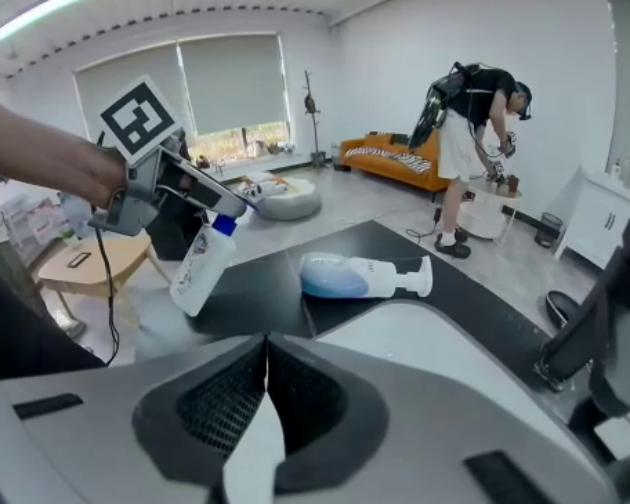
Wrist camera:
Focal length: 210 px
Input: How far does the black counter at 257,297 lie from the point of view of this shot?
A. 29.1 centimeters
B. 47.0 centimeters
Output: A.
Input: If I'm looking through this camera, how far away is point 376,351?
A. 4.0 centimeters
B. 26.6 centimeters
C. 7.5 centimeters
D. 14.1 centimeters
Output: B.
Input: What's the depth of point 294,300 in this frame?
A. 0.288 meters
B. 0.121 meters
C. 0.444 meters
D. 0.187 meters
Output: A.
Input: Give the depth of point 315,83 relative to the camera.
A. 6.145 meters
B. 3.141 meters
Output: B.
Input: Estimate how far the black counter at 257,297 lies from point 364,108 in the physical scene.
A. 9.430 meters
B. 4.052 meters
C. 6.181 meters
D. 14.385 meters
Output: B.
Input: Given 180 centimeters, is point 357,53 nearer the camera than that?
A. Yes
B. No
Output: B.
